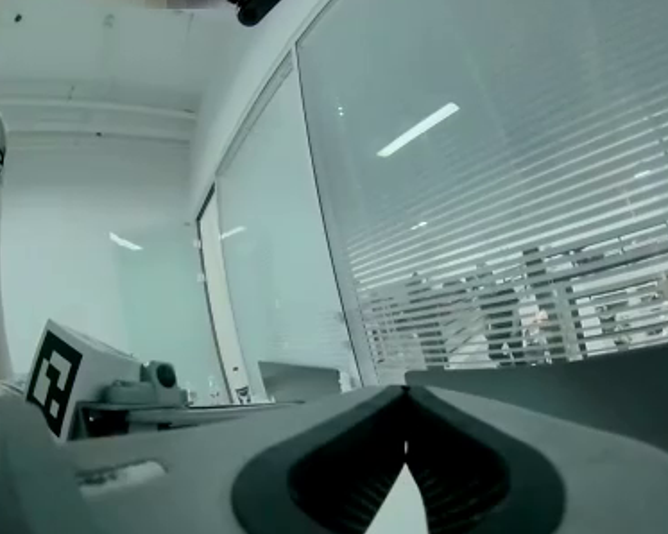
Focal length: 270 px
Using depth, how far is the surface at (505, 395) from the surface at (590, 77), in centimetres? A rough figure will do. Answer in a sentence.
distance from the surface at (505, 395) to the surface at (590, 77) is roughly 63 cm
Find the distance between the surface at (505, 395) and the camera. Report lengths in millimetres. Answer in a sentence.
From the lens, the surface at (505, 395) is about 437 mm away.
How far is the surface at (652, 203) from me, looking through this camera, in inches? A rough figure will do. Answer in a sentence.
The surface at (652, 203) lies at roughly 9 in from the camera.
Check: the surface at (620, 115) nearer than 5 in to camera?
Nope.
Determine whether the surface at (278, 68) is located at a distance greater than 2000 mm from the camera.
Nope.
